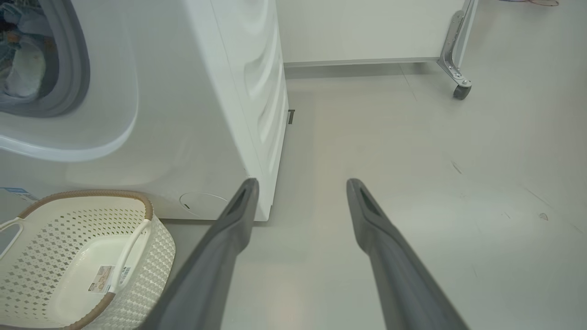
Query: Camera-to-pixel x=145, y=253 range in centimeters? Number only.
Result: 34.1
Query: Which sits further from the lens, the caster wheel at x=461, y=90 or pixel x=297, y=161?
Result: caster wheel at x=461, y=90
Query: Between pixel x=297, y=161 and the caster wheel at x=461, y=90, what's the distance in centimeters? Number only.
Result: 59.5
Query: Checking: how far is pixel x=371, y=154 from pixel x=414, y=137 in centimeters? Number only.
Result: 14.6
Query: How far apart are pixel x=145, y=253 and pixel x=452, y=249 in real space, point to point in centimeters? Number only.
Result: 53.7
